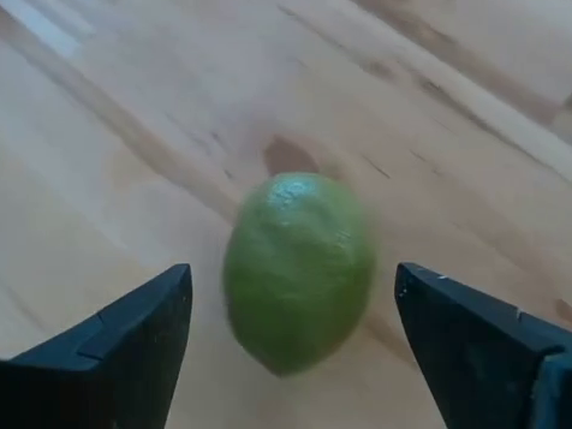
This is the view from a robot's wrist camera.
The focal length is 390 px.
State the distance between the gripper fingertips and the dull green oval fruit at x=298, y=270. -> Approximately 0.4 centimetres
